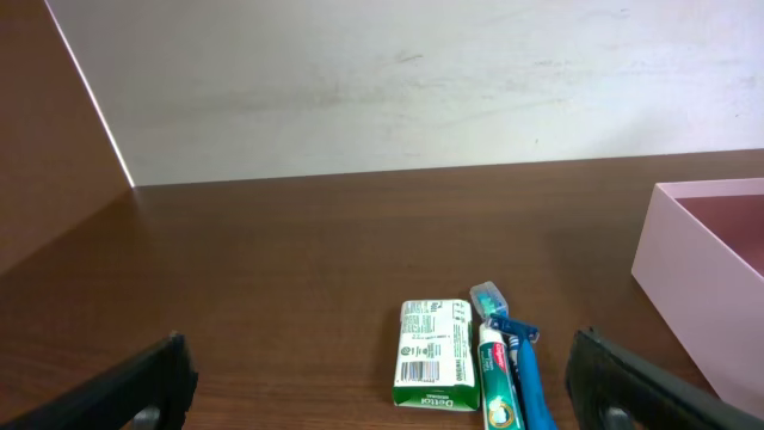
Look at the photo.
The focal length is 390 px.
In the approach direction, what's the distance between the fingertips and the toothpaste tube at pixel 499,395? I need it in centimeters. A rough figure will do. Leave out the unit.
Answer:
10
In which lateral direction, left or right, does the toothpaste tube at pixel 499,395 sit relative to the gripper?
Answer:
right
